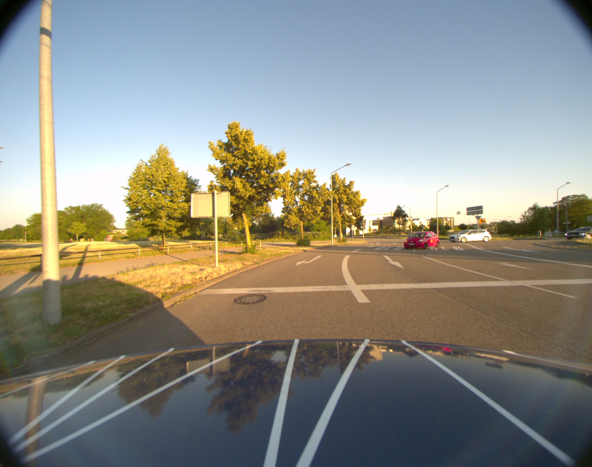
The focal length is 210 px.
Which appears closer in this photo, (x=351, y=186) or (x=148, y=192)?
(x=148, y=192)

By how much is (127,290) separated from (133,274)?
309 cm

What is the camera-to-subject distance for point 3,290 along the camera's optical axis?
256 inches

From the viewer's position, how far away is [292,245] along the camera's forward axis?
86.7 ft

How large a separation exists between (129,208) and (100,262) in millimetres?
8047

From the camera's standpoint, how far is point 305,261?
38.0 ft

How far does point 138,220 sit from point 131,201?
2725 mm

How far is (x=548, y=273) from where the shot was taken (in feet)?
22.3

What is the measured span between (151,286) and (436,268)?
10.4 metres

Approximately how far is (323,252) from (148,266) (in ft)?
38.1

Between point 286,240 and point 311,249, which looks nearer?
point 311,249

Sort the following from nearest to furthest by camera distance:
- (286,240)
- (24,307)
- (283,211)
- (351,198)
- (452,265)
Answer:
(24,307) < (452,265) < (283,211) < (351,198) < (286,240)

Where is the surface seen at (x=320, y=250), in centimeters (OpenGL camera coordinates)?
(219, -137, -1941)

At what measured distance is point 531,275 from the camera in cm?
665

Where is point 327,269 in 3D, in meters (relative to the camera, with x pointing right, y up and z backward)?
(1.28, -1.45, -8.87)

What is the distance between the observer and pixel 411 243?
1744cm

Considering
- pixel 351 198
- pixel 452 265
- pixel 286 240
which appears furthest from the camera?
pixel 286 240

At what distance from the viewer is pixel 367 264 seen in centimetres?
1008

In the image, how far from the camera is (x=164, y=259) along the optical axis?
13.9 meters

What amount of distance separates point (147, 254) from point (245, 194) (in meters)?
9.58

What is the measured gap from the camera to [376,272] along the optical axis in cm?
795

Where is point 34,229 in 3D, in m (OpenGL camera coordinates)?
(-4.30, 0.10, -3.40)

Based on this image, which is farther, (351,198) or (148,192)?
(351,198)
